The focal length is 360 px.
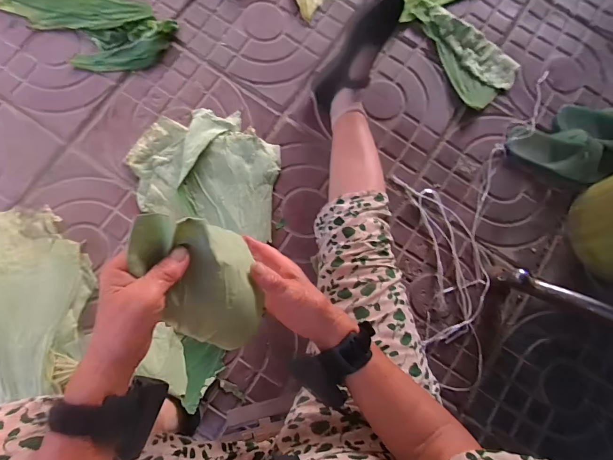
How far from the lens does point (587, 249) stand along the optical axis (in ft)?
2.44

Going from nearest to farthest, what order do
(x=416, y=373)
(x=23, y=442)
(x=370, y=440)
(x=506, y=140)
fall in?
(x=23, y=442), (x=370, y=440), (x=416, y=373), (x=506, y=140)

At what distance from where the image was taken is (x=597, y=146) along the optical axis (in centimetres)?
74.0

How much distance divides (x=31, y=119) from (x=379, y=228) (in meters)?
0.70

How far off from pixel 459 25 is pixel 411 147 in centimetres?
30.6

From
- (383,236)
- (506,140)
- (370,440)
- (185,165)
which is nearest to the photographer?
(370,440)

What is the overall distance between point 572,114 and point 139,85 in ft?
3.29

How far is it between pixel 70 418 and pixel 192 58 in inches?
28.85

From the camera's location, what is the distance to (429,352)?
0.70 metres

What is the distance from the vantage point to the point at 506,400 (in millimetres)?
682

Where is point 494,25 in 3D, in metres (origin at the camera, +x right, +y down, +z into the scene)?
(0.436, -0.471, 0.907)

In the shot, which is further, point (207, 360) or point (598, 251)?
point (598, 251)

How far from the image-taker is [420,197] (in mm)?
768

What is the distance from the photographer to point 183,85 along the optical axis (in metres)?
0.77

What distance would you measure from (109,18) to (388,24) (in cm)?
55.7

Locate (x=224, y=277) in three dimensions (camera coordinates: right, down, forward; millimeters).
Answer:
(-78, 45, 337)

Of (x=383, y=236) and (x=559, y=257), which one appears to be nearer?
(x=383, y=236)

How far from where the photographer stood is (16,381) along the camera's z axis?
1.700 feet

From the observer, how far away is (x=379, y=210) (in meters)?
0.60

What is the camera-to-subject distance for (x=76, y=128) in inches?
28.31

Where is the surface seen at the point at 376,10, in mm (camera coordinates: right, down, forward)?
(117, -369, 653)

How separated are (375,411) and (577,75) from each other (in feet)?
2.96

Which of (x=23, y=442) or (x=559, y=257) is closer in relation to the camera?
(x=23, y=442)
